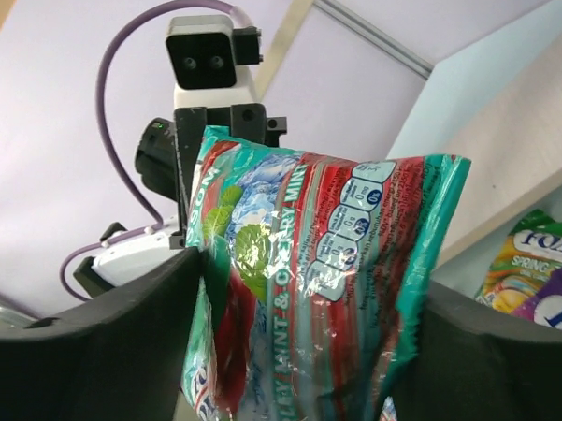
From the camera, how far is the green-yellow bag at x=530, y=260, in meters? I'd estimate 0.353m.
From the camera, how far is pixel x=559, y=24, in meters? I'd estimate 0.529m.
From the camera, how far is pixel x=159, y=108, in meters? I'd estimate 0.894m.
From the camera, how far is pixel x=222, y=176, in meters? I'd estimate 0.138m.
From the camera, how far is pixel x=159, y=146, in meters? I'd estimate 0.309m.
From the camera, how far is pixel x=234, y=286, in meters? I'd estimate 0.114m.
